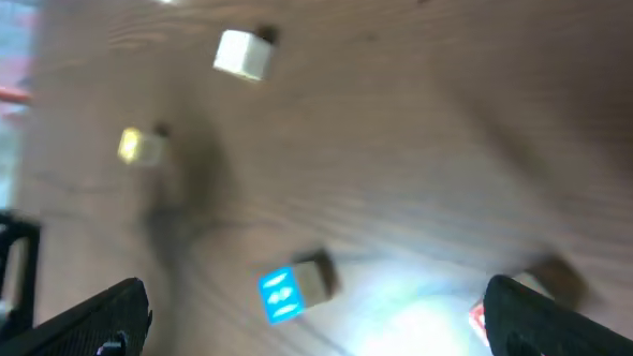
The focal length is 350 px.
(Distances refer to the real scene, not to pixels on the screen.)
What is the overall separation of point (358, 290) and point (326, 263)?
2.9cm

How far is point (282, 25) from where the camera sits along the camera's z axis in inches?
11.17

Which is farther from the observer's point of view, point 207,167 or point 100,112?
point 100,112

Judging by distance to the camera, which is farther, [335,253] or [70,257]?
[70,257]

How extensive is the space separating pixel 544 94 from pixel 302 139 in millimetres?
154

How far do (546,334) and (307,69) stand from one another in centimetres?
23.2

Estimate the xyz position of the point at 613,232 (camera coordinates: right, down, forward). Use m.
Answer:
(0.134, 0.024, 0.158)

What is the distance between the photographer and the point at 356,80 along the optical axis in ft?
0.787

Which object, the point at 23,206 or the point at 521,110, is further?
the point at 23,206

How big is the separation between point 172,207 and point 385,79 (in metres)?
0.248

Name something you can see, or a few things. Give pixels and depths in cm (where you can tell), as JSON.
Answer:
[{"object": "red block", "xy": [475, 315]}, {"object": "blue block", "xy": [292, 288], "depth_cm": 22.4}]

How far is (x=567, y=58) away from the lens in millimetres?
172

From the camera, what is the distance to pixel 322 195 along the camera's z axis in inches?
9.81

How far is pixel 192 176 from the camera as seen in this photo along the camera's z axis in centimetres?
33.8

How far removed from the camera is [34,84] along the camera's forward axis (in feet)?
2.106

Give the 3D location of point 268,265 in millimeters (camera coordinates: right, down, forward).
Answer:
(-38, 69, 273)

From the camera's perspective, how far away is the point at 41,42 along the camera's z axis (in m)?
0.640

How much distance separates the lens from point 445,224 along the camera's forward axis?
0.199 meters
